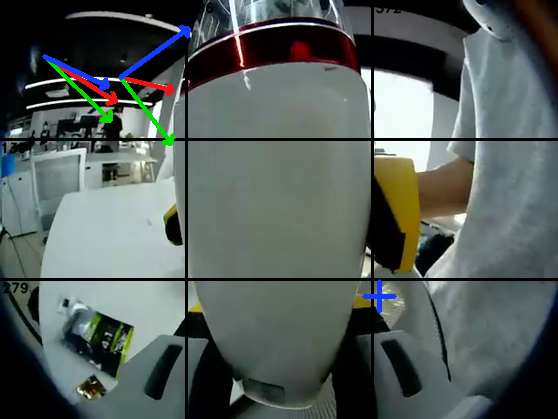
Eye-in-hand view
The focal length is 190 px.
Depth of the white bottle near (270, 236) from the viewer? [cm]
4.0
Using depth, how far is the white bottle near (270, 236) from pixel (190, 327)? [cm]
6.8
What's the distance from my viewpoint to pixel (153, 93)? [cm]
359.3
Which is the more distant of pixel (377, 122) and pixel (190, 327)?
pixel (377, 122)
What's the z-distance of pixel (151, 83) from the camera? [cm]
299.4
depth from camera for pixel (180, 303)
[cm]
28.4
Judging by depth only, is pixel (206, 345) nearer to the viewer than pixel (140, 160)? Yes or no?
Yes
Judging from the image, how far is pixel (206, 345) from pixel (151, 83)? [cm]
552.7
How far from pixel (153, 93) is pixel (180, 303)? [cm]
601.4
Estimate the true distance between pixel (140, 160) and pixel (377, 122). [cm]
333.0
